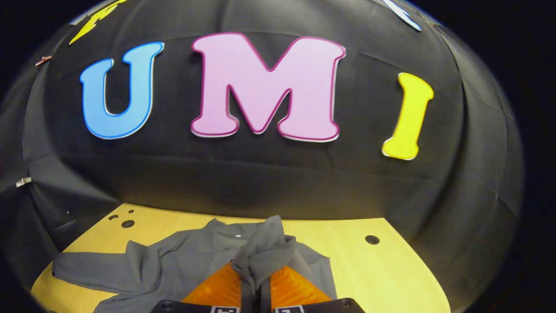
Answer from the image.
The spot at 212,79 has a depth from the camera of 35.9 cm.
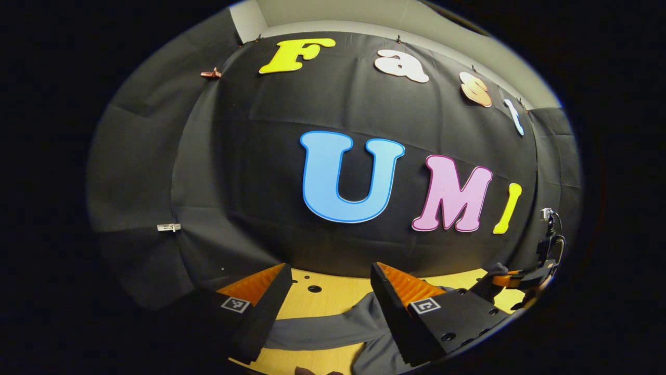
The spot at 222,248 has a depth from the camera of 52.9 cm.
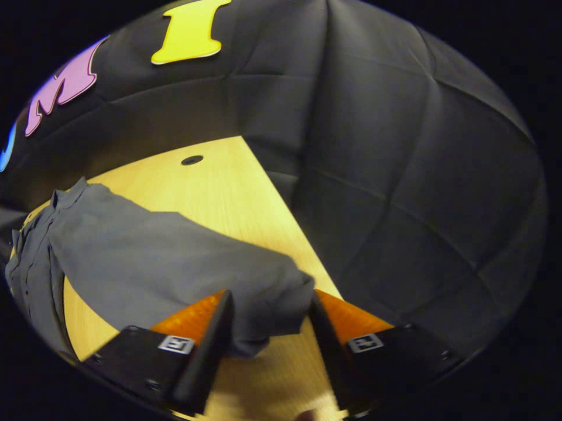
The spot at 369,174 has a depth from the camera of 38.0 cm.
